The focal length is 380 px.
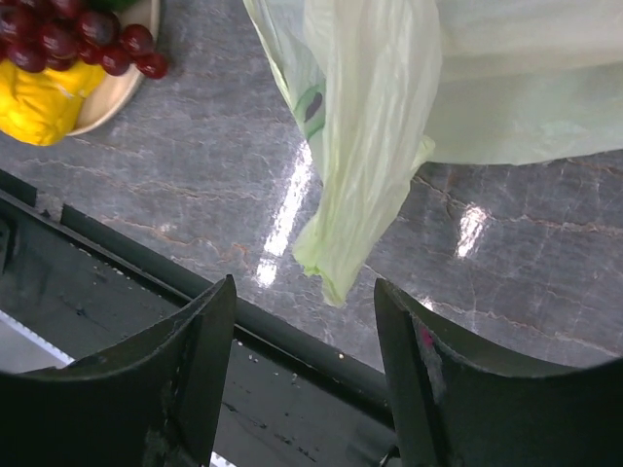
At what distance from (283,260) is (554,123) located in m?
0.200

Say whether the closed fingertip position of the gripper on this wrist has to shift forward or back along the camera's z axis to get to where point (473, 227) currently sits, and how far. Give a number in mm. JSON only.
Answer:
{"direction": "forward", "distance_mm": 100}

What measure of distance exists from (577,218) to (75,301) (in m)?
0.427

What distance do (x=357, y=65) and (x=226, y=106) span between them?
0.618 feet

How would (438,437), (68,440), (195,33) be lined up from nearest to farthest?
(68,440)
(438,437)
(195,33)

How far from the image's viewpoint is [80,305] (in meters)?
0.372

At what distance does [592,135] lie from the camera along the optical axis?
0.719 feet

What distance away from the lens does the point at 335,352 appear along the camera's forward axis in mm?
298

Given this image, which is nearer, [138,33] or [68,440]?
[68,440]

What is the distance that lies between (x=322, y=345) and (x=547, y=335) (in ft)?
0.513

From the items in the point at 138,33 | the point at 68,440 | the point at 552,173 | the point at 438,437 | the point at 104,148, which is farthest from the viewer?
the point at 104,148

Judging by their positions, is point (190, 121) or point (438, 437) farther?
point (190, 121)

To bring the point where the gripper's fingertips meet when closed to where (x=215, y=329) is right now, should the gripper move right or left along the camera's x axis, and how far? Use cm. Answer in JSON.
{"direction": "left", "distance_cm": 2.7}

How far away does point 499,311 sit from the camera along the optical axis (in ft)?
0.828

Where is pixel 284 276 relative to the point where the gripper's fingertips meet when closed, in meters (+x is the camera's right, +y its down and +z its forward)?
(-0.018, 0.012, 0.150)

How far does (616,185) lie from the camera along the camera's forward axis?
220 mm

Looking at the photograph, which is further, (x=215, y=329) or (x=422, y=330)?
(x=215, y=329)

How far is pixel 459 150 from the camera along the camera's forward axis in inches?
9.60

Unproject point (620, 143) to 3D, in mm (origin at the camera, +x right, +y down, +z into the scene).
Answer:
(178, -52, 215)

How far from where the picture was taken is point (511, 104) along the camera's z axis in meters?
0.230

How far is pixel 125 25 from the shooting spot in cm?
27.7

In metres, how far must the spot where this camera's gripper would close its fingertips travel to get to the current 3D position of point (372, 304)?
0.143

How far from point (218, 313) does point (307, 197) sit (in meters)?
0.172

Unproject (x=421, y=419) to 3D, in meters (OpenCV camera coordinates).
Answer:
(0.026, 0.043, 0.089)

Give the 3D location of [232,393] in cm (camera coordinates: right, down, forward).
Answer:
(-6.7, 13.9, 33.0)

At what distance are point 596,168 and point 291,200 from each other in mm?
194

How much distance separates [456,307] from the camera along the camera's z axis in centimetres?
26.1
